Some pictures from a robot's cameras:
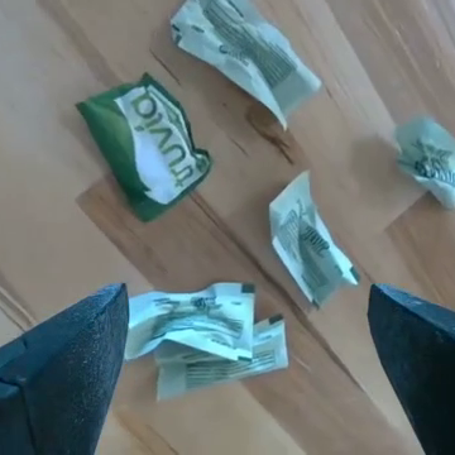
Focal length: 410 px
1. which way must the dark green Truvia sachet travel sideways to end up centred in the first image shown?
right
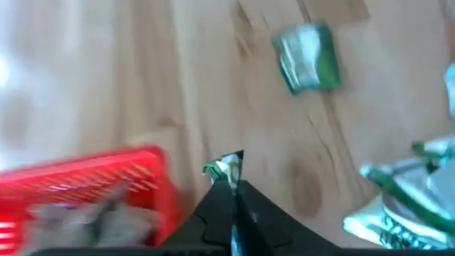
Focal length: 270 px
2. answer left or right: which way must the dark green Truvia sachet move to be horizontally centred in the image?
left
